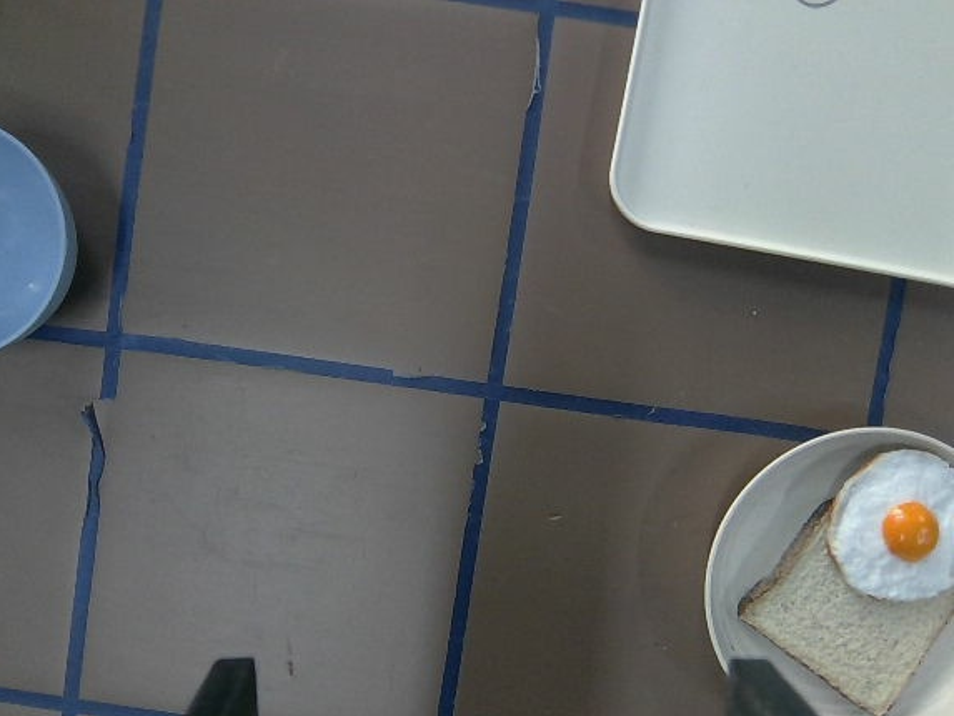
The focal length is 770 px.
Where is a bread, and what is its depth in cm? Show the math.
Position in the image: (863, 643)
Edge pixels: (781, 558), (921, 659)
Apparent size = sqrt((921 - 781)**2 + (659 - 558)**2) = 173 px
Physical size ~ 10.7 cm
Distance = focal length * physical size / apparent size = 770 * 10.7 / 173 = 47.6 cm
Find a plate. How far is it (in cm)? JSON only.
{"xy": [775, 505], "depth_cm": 48.1}
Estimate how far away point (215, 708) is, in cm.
12.5
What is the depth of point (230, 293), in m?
0.484
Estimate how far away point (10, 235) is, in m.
0.475
